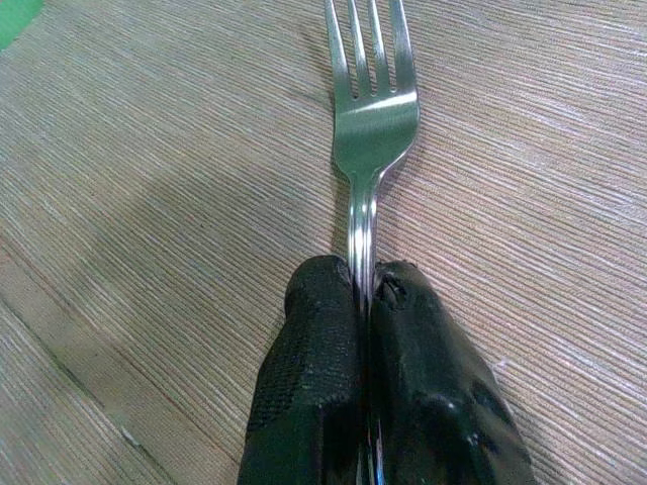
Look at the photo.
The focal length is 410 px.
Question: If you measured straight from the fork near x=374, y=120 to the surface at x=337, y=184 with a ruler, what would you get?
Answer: Roughly 0.022 m.

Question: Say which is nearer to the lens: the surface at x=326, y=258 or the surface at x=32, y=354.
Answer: The surface at x=326, y=258 is in front.

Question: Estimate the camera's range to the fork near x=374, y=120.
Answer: Roughly 0.117 m.

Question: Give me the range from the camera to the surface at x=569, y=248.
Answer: Its depth is about 0.103 m.

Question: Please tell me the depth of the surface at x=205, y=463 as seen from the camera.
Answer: 0.104 m, roughly.

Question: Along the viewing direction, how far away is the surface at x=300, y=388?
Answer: It's 0.061 m away.

